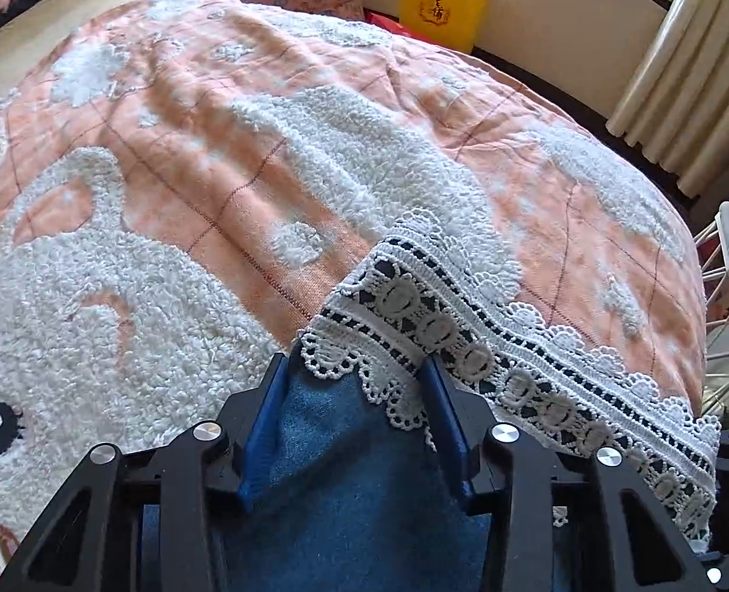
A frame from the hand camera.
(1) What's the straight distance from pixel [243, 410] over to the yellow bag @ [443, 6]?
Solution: Roughly 1387 millimetres
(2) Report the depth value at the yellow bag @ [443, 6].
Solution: Roughly 946 millimetres
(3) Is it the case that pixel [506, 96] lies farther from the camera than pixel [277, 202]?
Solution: Yep
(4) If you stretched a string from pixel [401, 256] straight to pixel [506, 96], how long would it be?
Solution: Roughly 213 millimetres
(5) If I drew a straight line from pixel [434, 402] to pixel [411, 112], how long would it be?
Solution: Roughly 172 millimetres
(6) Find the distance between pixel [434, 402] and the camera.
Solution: Roughly 95 millimetres
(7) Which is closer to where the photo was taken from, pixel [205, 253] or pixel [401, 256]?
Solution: Pixel [401, 256]
